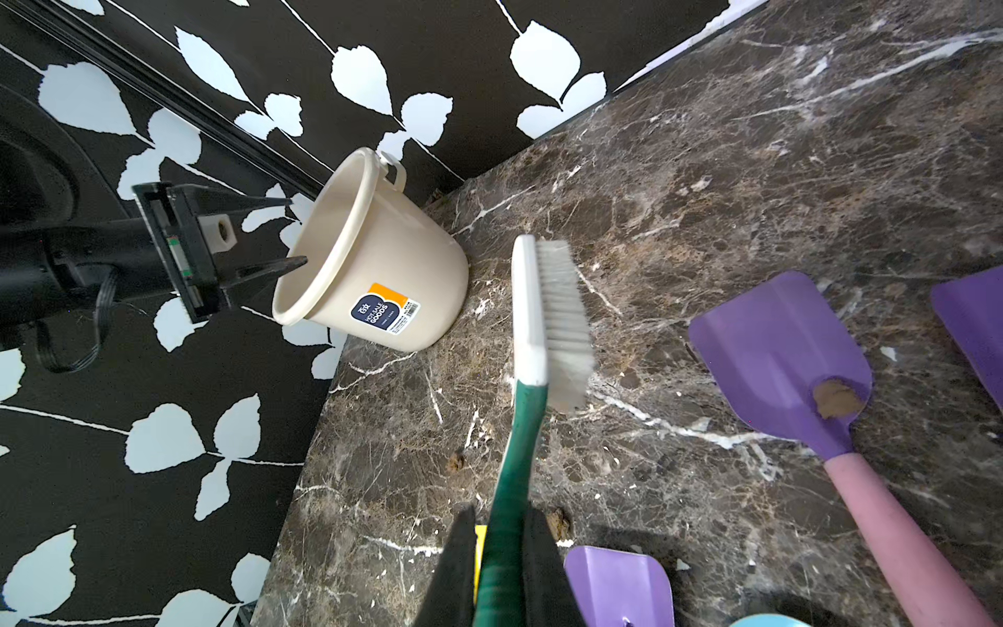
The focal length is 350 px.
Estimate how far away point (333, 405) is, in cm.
64.2
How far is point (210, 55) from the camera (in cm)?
52.9
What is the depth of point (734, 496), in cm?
21.5
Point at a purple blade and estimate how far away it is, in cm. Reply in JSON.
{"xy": [771, 340], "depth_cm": 22.1}
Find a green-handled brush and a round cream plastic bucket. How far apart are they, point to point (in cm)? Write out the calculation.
Green-handled brush: at (555, 362), depth ~ 12.6 cm
Round cream plastic bucket: at (381, 279), depth ~ 38.2 cm
Gap in the image plane ~ 15.6 cm
Depth gap = 38.2 - 12.6 = 25.6 cm
Total distance = sqrt(gap in the image plane**2 + depth gap**2) = sqrt(15.6**2 + 25.6**2) = 30.0 cm
